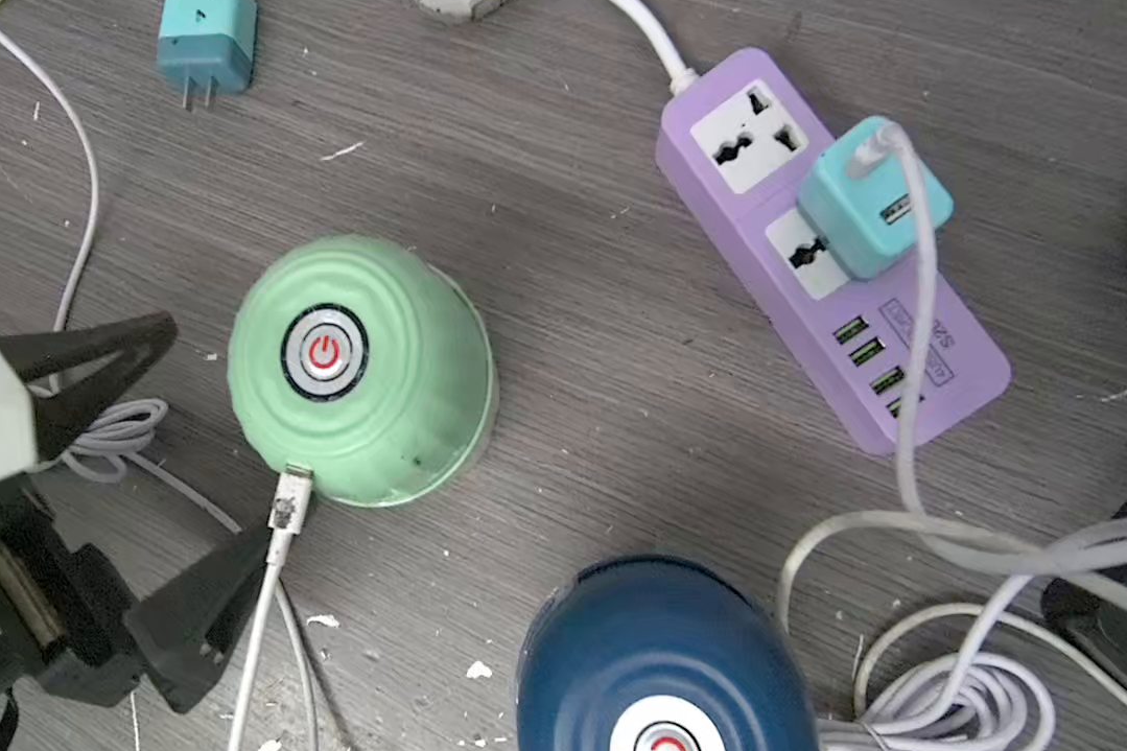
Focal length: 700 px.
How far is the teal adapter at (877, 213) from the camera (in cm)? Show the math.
True span ~ 4.0 cm
Edges: (830, 146), (905, 253)
Span in pixels = sqrt((905 - 830)**2 + (253 - 146)**2) = 131 px
Depth = focal length * true span / span in pixels = 700 * 4.0 / 131 = 21.4 cm
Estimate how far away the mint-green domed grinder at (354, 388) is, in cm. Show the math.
True span ~ 7.1 cm
Edges: (310, 470), (423, 262)
Span in pixels = sqrt((423 - 310)**2 + (470 - 262)**2) = 237 px
Depth = focal length * true span / span in pixels = 700 * 7.1 / 237 = 21.0 cm
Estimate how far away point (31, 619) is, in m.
0.228
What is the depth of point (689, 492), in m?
0.298
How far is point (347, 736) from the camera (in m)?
0.318
